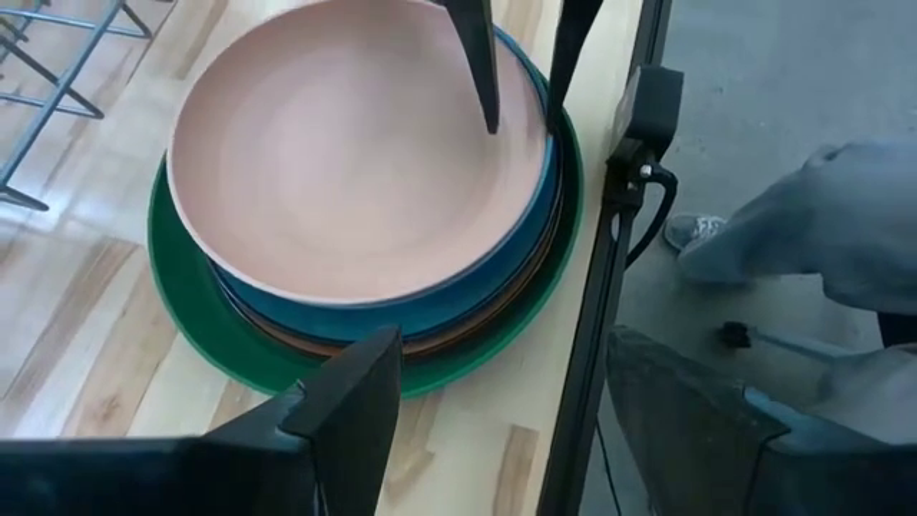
Pulling the teal plate near (239, 350) to centre it in the picture: is the leading edge its left or right side?
Answer: Right
Using clock directions with 12 straight ahead, is the teal plate near (239, 350) nearer 3 o'clock or 9 o'clock for someone behind the camera facing the same way?
Answer: 9 o'clock
